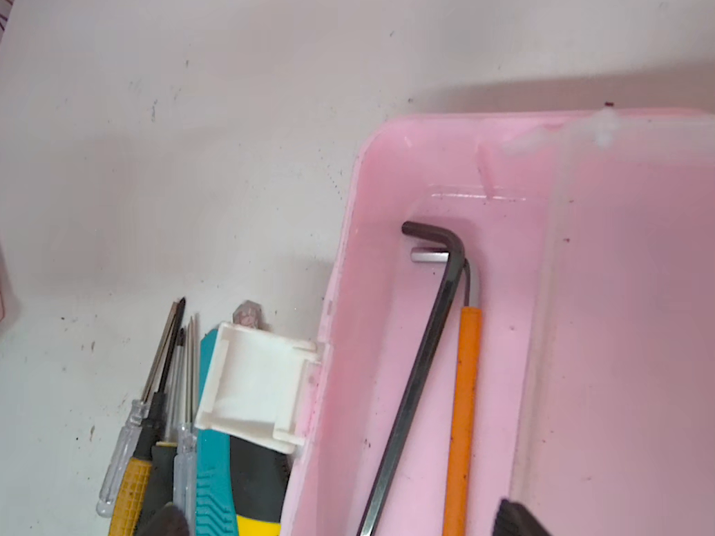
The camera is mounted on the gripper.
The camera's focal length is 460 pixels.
<question>Viewed from the camera, which direction does the screwdrivers seen at x=134, y=483 move if it trades places with the orange-sleeved hex key seen at x=457, y=463: right or left? Answer in JSON.</question>
<answer>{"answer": "right"}</answer>
<question>To widen the gap between the screwdrivers seen at x=134, y=483 and the orange-sleeved hex key seen at x=457, y=463 by nudging only the orange-sleeved hex key seen at x=457, y=463, which side of the orange-sleeved hex key seen at x=457, y=463 do you touch, left or right, in the camera's view? Answer in JSON.</question>
<answer>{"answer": "left"}</answer>
